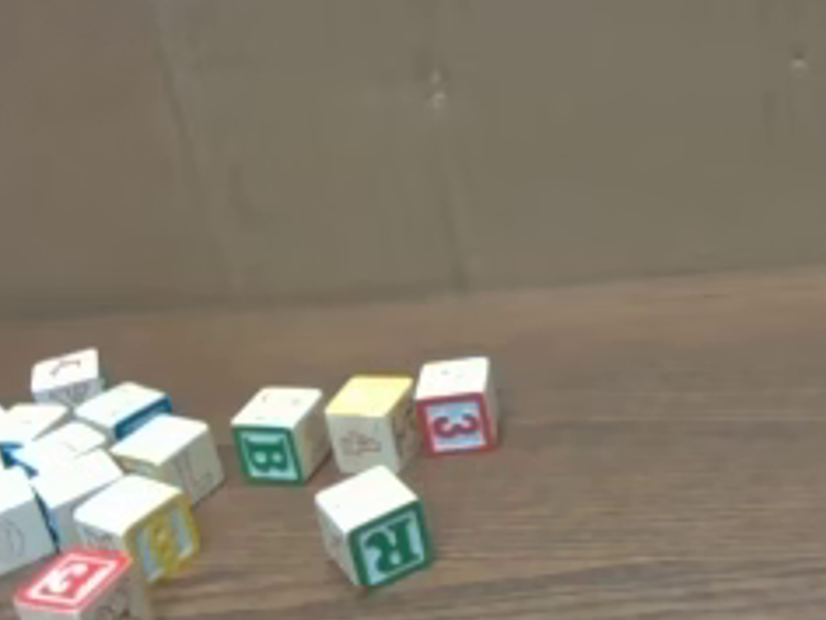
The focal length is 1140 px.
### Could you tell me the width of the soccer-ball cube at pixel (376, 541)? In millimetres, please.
35 millimetres

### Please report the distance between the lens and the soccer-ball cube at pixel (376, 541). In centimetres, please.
41 centimetres

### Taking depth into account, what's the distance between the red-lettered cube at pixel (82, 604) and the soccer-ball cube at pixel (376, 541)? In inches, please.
4 inches

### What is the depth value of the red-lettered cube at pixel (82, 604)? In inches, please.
15 inches

